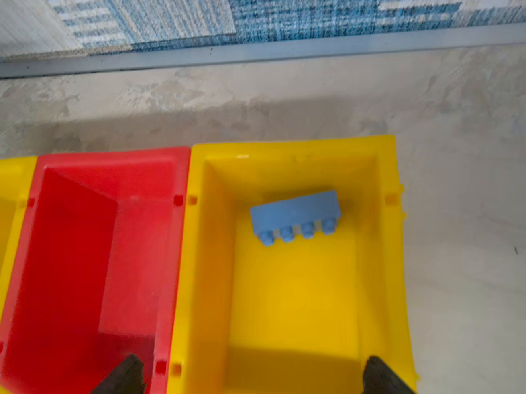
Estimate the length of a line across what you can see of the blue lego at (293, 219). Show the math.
Physical size ≈ 6.2 cm
Opposite edges: (252, 228), (340, 210)
Size in pixels = √((340 - 252)² + (228 - 210)²) = 90 px
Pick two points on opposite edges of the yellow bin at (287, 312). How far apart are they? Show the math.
Physical size ≈ 11.7 cm
Opposite edges: (177, 302), (405, 302)
Size in pixels = 405 - 177 = 228 px
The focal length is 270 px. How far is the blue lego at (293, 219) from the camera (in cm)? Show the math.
Depth = focal length · physical size / size in pixels = 270 · 6.2 / 90 = 18.6 cm
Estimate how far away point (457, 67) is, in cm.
22.6
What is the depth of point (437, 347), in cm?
18.9
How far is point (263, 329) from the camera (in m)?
0.208
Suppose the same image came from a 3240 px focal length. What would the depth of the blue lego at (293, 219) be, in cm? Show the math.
Depth = focal length · physical size / size in pixels = 3240 · 6.2 / 90 = 223.2 cm
